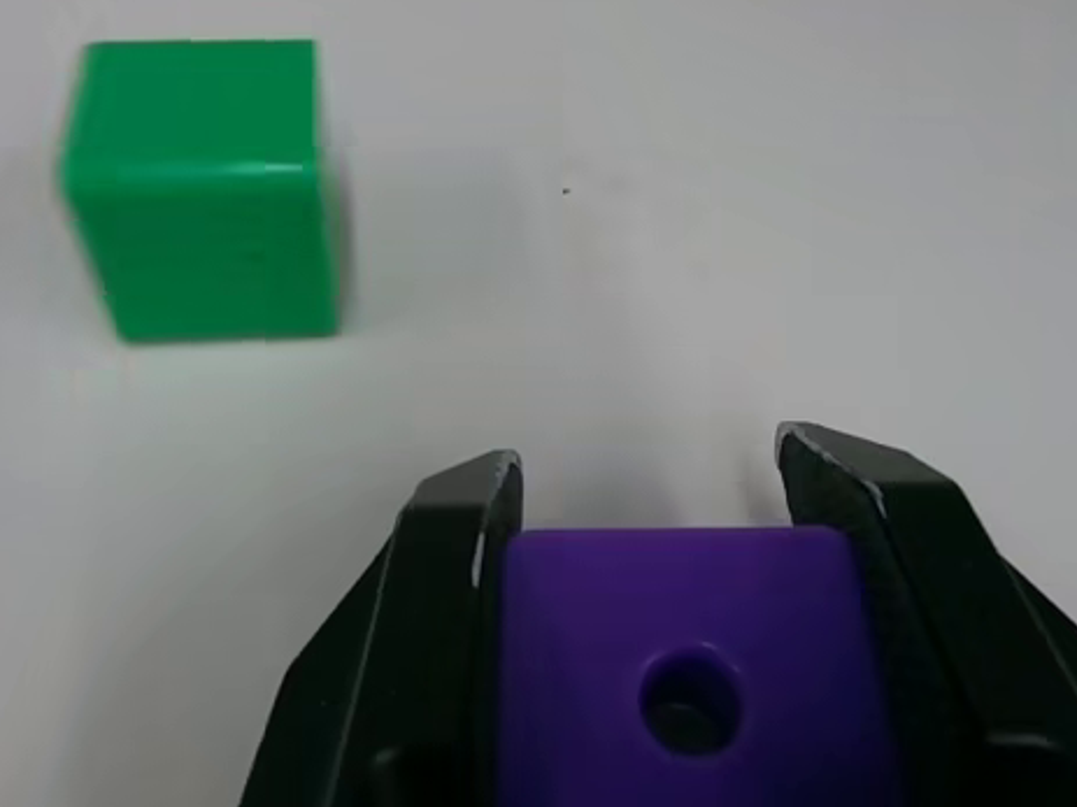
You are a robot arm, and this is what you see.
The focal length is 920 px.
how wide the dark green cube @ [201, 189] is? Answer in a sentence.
It measures about 1.2 inches.

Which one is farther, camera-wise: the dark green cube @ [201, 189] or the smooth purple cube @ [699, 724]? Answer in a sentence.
The more distant is the dark green cube.

